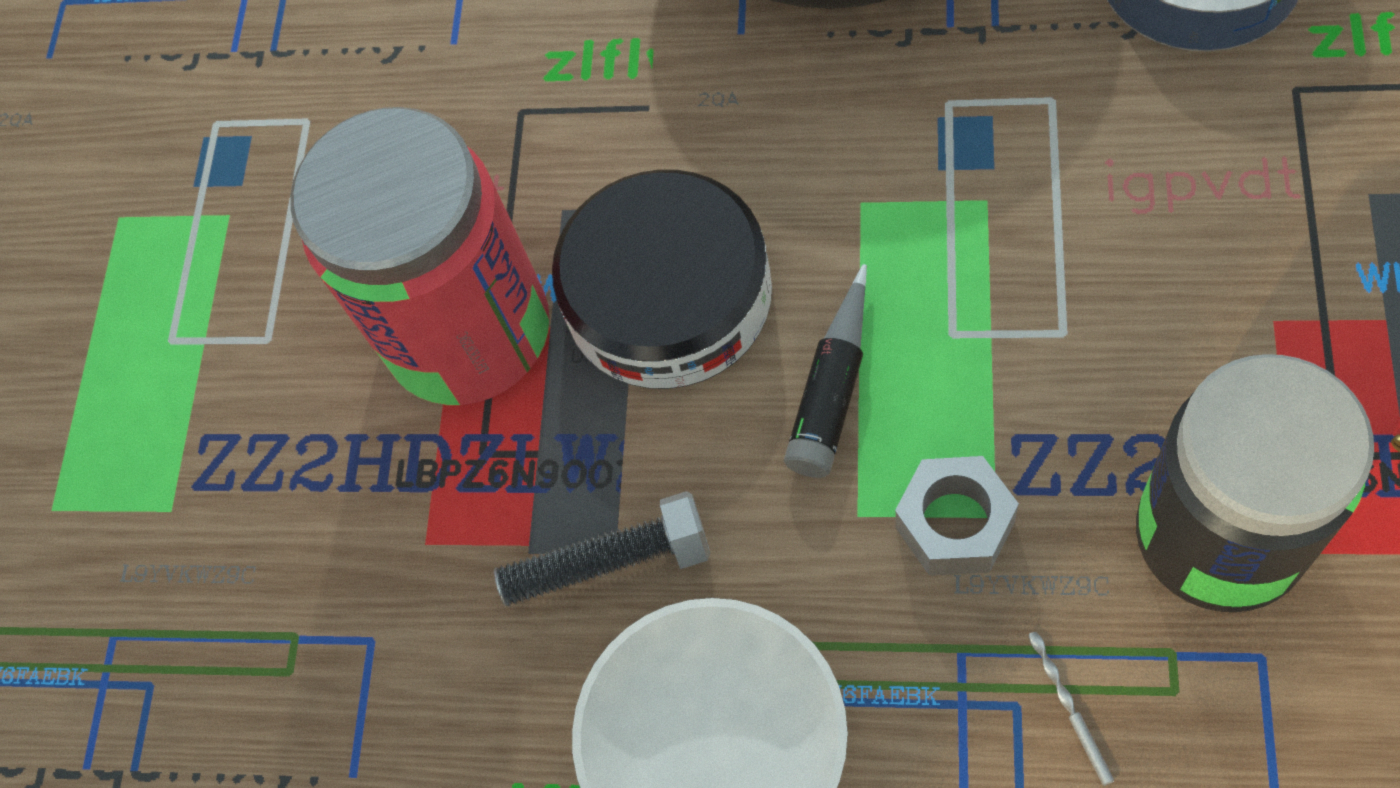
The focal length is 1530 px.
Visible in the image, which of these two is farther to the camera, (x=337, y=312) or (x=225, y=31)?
(x=225, y=31)

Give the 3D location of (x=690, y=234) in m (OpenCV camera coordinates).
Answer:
(-0.004, -0.062, 0.600)

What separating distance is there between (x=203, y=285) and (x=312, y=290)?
0.050 metres

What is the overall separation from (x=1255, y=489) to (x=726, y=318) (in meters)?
0.206

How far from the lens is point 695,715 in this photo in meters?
0.556

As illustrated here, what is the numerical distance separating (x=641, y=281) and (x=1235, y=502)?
238mm

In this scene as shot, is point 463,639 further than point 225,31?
No

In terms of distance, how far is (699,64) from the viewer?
675mm

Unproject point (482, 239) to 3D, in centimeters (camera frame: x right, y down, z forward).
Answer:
(-7.6, -5.4, 53.7)

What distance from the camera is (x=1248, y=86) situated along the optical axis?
636mm

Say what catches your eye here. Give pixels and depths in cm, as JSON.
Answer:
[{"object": "bolt", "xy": [609, 553], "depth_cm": 57.1}]

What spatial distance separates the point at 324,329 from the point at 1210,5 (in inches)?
15.19

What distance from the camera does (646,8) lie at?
2.266ft

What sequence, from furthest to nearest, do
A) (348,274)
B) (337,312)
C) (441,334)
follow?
(337,312), (441,334), (348,274)

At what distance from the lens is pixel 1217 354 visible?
1.938 feet

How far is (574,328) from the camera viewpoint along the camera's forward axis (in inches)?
23.40

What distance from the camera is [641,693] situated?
55.7 centimetres

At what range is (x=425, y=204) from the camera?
0.523 metres
